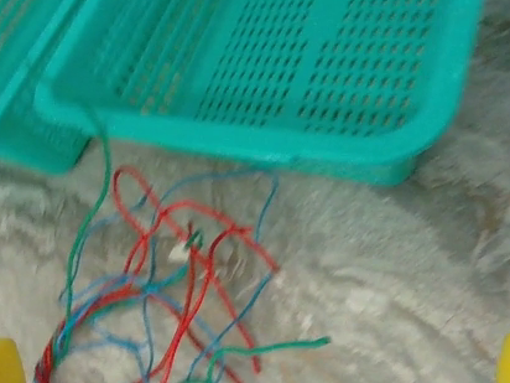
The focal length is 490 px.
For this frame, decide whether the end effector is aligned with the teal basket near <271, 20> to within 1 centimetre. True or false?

false

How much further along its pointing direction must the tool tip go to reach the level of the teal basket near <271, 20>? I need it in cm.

36.0 centimetres

